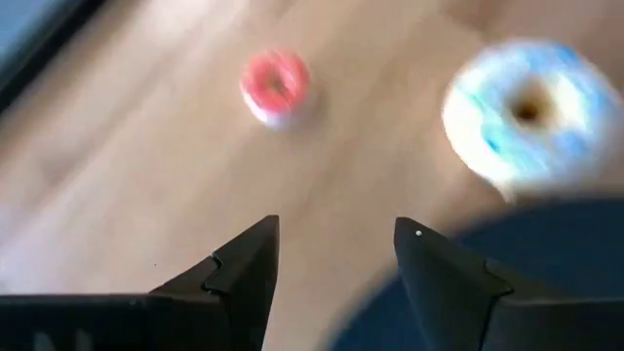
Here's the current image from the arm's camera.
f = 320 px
### If this photo were flipped horizontally, which side would the cream donut near (526, 108) be on, right or left?
Left.

### Is this statement true or false: the small pink donut near (275, 86) is not to the left of the cream donut near (526, 108)?
False.

